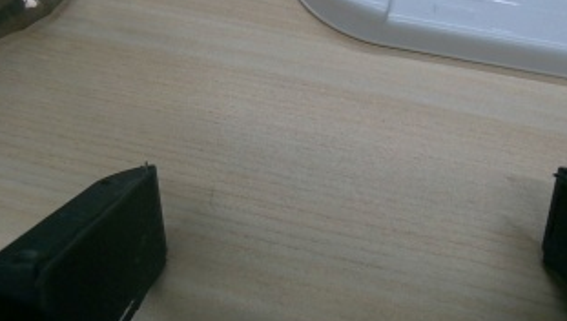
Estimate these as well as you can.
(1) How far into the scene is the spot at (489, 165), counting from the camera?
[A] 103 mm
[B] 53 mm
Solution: A
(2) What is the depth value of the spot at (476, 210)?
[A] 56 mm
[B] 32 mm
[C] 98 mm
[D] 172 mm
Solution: C
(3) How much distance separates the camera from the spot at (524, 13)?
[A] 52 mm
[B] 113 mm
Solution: B
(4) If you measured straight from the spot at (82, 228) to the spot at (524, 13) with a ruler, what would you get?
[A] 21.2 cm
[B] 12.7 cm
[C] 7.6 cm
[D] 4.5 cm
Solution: B
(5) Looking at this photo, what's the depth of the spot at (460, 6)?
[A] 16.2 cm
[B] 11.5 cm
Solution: B
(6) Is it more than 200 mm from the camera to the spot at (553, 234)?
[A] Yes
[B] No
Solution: B
